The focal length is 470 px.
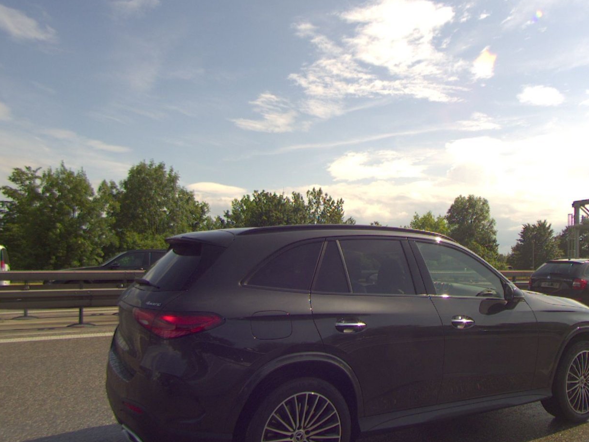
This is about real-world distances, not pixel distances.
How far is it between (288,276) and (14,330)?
6.95 meters

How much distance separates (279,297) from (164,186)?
39.1 m

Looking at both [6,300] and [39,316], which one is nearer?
[6,300]

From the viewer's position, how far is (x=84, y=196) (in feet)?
105

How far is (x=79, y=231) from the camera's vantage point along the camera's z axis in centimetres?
3301

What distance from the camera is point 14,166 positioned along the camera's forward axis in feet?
135

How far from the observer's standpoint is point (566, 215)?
1968 inches

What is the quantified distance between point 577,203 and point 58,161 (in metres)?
49.1

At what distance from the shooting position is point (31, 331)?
334 inches

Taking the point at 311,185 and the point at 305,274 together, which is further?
the point at 311,185

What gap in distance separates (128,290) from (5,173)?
44367 millimetres

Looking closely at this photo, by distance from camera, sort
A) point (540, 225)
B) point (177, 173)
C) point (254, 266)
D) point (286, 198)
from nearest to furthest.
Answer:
point (254, 266) < point (177, 173) < point (286, 198) < point (540, 225)

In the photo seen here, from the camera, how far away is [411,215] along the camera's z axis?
62.2 meters

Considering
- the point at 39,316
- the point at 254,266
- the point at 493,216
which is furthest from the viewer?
the point at 493,216

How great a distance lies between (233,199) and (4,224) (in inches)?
773

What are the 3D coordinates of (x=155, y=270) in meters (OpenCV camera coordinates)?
(-0.78, 0.27, 2.73)

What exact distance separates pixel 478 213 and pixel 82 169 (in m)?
37.5

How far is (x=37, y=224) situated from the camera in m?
32.2

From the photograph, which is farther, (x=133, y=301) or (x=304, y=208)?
(x=304, y=208)

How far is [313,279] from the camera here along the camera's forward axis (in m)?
4.37

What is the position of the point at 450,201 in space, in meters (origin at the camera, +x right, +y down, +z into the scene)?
(17.09, -2.04, 51.22)

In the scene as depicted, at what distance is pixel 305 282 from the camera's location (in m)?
4.08

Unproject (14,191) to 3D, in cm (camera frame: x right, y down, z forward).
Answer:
(-2200, -212, 3904)
